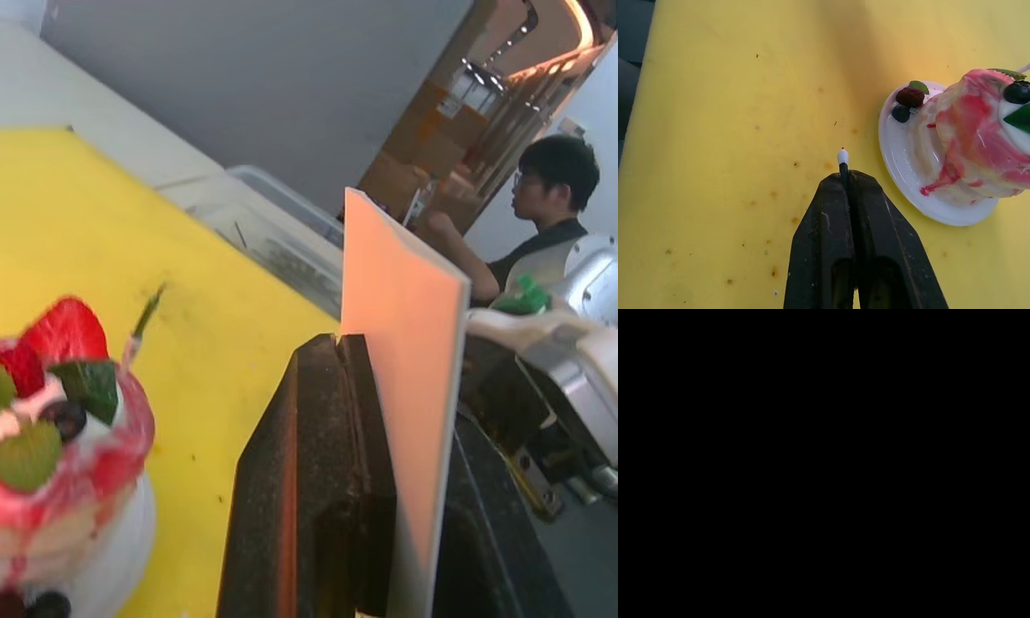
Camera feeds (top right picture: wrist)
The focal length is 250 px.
farther object (the match @ <842, 162> | the spot at pixel <902, 85>) = the spot at pixel <902, 85>
farther object (the spot at pixel <645, 240> | the spot at pixel <942, 142>) = the spot at pixel <942, 142>
farther object (the spot at pixel <738, 276> | the spot at pixel <790, 167>) = the spot at pixel <790, 167>
the match @ <842, 162> distance from the spot at pixel <790, 167> = 6.5 centimeters
depth to the spot at pixel <909, 111> = 19.1 centimeters
